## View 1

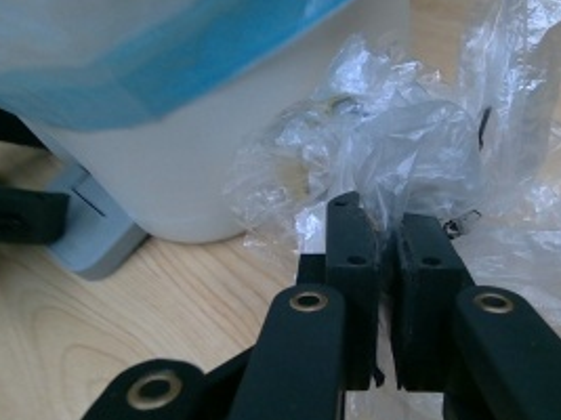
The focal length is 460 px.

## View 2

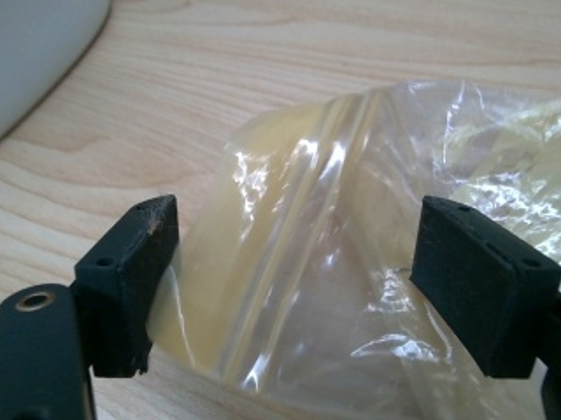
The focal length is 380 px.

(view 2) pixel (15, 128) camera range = 7 inches
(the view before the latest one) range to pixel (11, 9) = 4 inches
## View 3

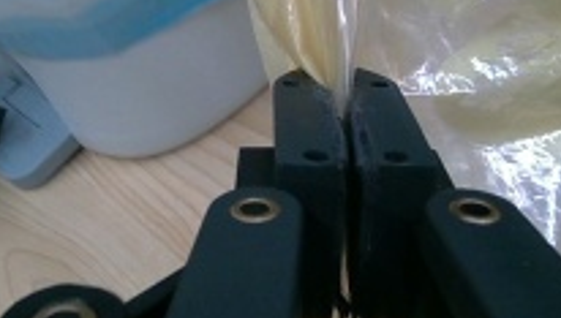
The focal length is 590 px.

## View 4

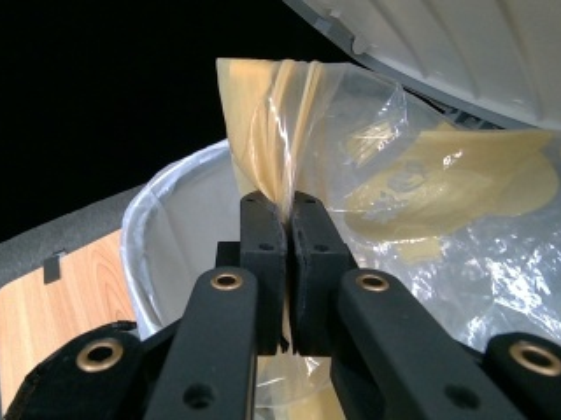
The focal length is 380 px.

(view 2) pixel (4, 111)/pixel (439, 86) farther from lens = Pixel (4, 111)
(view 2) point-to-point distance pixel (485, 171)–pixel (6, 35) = 8 inches
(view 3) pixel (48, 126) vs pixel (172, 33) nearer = Pixel (172, 33)
